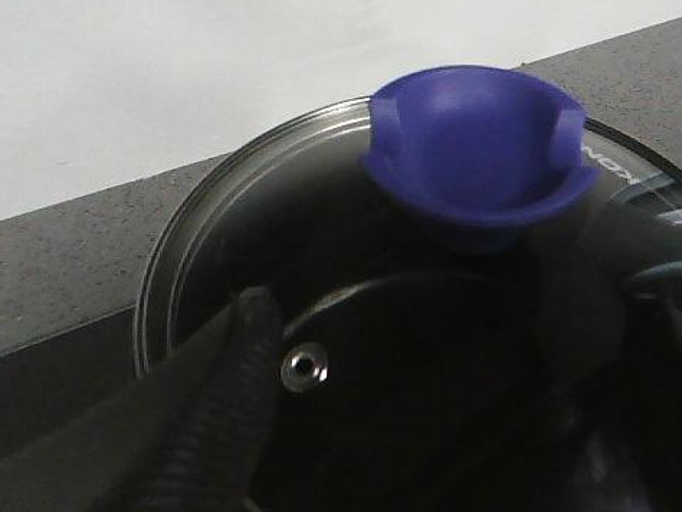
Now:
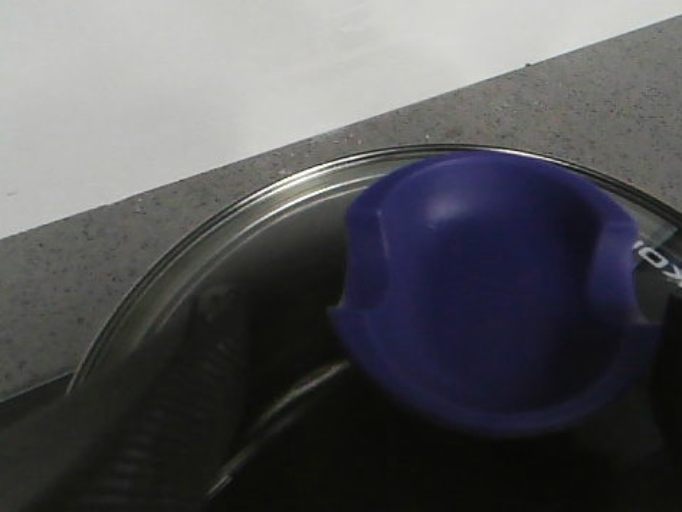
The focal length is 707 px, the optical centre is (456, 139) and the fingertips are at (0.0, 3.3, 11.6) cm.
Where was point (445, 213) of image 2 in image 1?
[441, 105]
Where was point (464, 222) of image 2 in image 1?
[458, 115]
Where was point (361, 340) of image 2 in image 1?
[384, 173]
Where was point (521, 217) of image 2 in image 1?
[498, 109]
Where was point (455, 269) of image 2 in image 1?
[446, 141]
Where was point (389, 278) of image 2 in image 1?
[402, 144]
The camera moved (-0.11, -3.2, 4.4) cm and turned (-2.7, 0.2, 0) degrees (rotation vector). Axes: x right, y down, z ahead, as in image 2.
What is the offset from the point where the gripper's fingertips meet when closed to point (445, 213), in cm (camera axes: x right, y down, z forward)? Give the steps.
In image 1: (441, 105)
Lens distortion: small
Corrected for the turn = (441, 105) rotated by (2.7, -0.2, 0) degrees = (438, 72)
Disparity in y = 72 - 213 = -141 px
Pixels from centre = 72 - 139 = -67 px
Depth = (focal length * move down - pixels from centre * move ahead) / disparity = (707 * (-3.2) - (-67) * 4.4) / (-141) = (-2262.4 - (-294.8)) / (-141) = -1967.6 / (-141) = 14.0 cm
Right of the camera = (x - centre x) * depth / focal length = (445 - 456) * 14.0 / 707 = -0.2 cm
Down from the camera = (y - centre y) * depth / focal length = (213 - 139) * 14.0 / 707 = 1.5 cm
Offset = (right, down, depth) - fingertips = (-0.2, 1.5, 14.0) - (0.0, 3.3, 11.6) = (-0.2, -1.8, 2.4) cm
Would closing now pinch that exact spot? no
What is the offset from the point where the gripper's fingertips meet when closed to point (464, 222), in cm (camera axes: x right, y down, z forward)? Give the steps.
In image 1: (458, 115)
Lens distortion: small
Corrected for the turn = (458, 115) rotated by (2.7, -0.2, 0) degrees = (456, 82)
Disparity in y = 82 - 222 = -140 px
Pixels from centre = 82 - 139 = -57 px
Depth = (focal length * move down - pixels from centre * move ahead) / disparity = (707 * (-3.2) - (-57) * 4.4) / (-140) = (-2262.4 - (-250.8)) / (-140) = -2011.6 / (-140) = 14.4 cm
Right of the camera = (x - centre x) * depth / focal length = (464 - 456) * 14.4 / 707 = 0.2 cm
Down from the camera = (y - centre y) * depth / focal length = (222 - 139) * 14.4 / 707 = 1.7 cm
Offset = (right, down, depth) - fingertips = (0.2, 1.7, 14.4) - (0.0, 3.3, 11.6) = (0.2, -1.6, 2.8) cm
Would closing now pinch that exact spot? no
